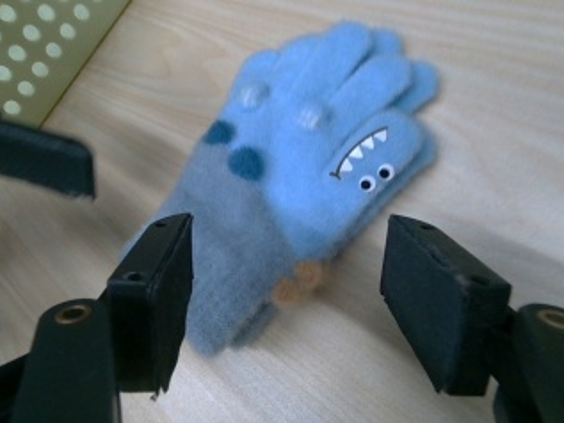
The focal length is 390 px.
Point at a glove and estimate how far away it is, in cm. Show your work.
Location: (310, 167)
Opposite edges: (217, 119), (350, 241)
Span in the image = √((350 − 217)² + (241 − 119)²) = 180 px
Physical span ≈ 7.4 cm
Depth = focal length × physical span ÷ span in the image = 390 × 7.4 ÷ 180 = 16.0 cm
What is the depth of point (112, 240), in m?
0.199
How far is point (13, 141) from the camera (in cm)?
14.4
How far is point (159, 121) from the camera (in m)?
0.213
